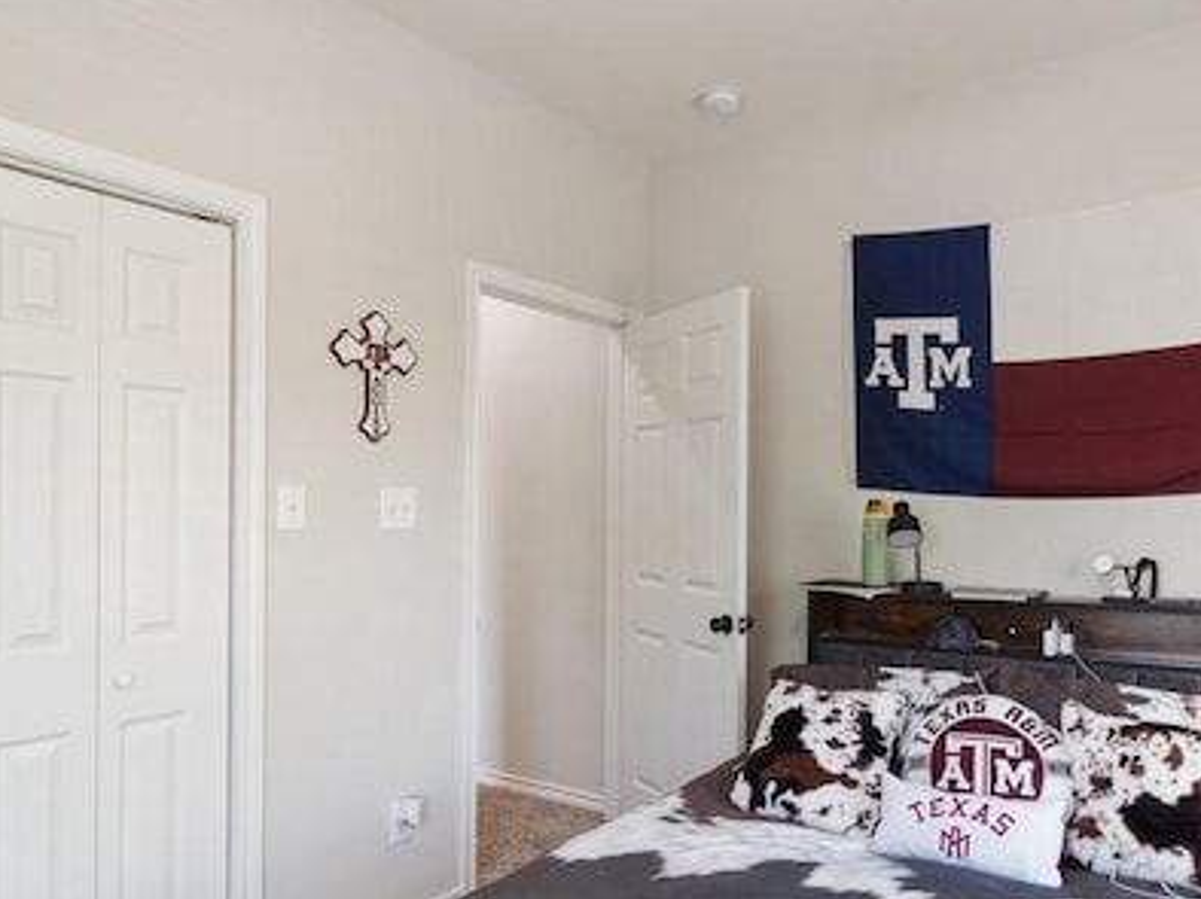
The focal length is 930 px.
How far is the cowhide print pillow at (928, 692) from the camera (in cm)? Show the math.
Edges: (875, 686), (982, 686)
Actual size ≈ 28.4 cm
Size in the image = 982 − 875 = 107 px
Distance from the camera = focal length × actual size ÷ size in the image = 930 × 28.4 ÷ 107 = 246.8 cm
